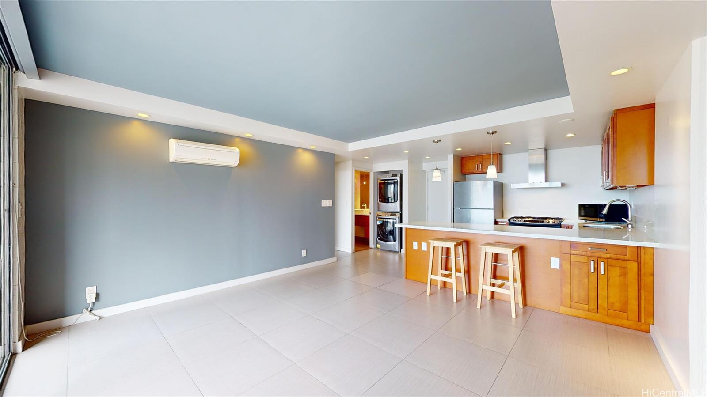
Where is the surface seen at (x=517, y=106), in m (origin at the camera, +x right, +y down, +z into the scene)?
(1.93, -1.08, 3.19)

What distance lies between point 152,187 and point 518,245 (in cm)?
430

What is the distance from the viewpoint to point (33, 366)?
197 centimetres

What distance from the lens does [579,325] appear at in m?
2.58

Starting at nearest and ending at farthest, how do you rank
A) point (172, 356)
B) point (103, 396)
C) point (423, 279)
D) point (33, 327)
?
point (103, 396)
point (172, 356)
point (33, 327)
point (423, 279)

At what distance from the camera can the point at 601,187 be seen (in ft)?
14.6

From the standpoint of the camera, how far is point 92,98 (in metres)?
2.55

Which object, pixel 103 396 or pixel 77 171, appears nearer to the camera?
pixel 103 396

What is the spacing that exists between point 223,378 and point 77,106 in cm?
297

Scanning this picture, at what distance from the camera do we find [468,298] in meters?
3.32

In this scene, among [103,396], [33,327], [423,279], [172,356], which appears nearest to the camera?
[103,396]

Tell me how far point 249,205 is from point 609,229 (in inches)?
185

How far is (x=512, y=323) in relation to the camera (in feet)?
8.66

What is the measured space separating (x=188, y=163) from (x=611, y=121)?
490 cm

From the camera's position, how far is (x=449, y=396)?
1.64 meters

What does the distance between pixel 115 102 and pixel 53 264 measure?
1660mm

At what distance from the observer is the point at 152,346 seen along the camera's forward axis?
2.24 metres

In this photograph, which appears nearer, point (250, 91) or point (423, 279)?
point (250, 91)

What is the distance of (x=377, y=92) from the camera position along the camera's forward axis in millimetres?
2811

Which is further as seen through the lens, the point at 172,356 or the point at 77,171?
the point at 77,171

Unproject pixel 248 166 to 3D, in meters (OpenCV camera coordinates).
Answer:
(-1.56, -0.48, 4.00)

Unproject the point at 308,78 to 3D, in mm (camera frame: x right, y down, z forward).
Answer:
(-412, -1103, 2484)

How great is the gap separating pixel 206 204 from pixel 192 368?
214 centimetres
